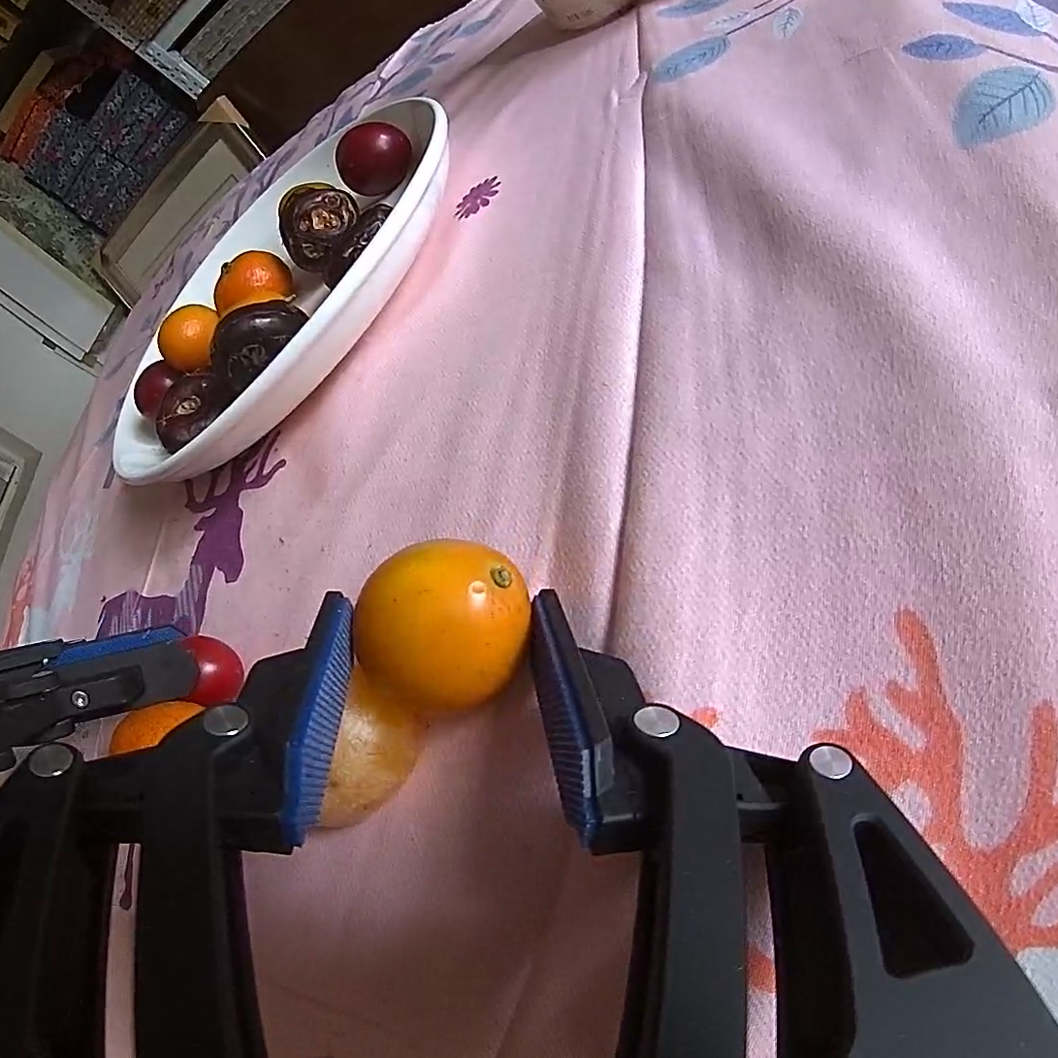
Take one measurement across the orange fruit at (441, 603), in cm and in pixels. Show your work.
True size ≈ 3.4 cm
Opposite edges: (441, 540), (441, 712)
Size in the image = 712 − 540 = 172 px
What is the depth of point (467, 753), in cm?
12.0
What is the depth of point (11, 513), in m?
1.183
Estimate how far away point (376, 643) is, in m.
0.112
